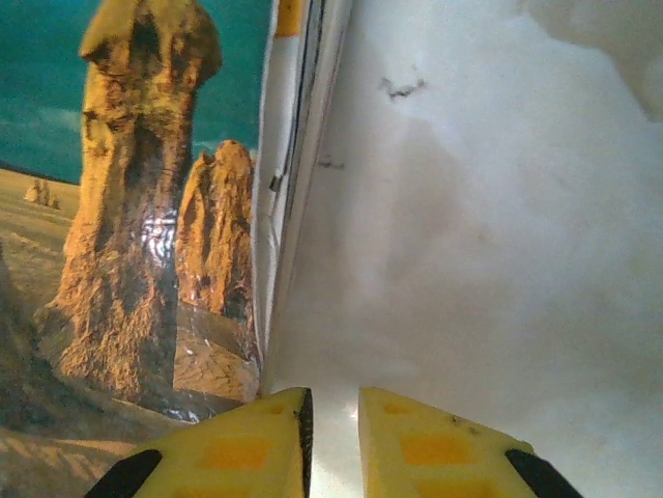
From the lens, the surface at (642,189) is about 0.084 meters away.
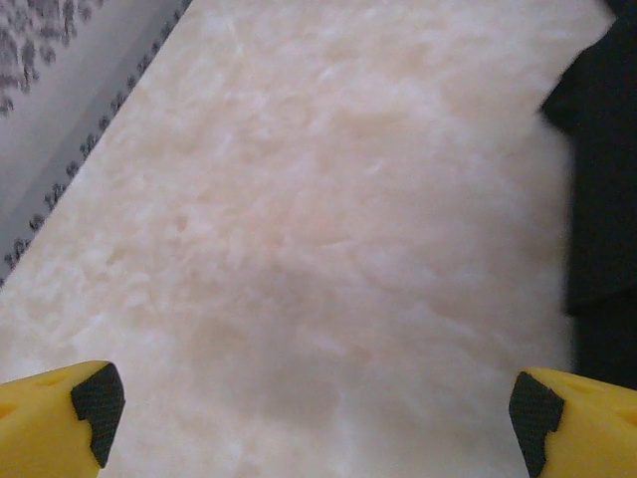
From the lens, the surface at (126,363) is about 0.217 meters away.
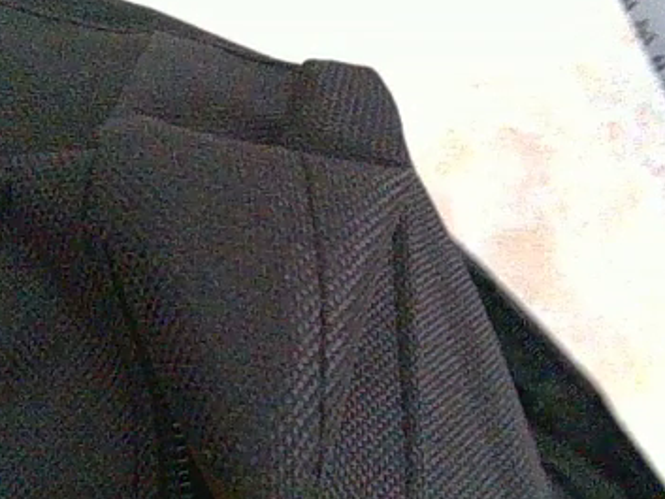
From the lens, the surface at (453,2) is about 0.474 meters away.
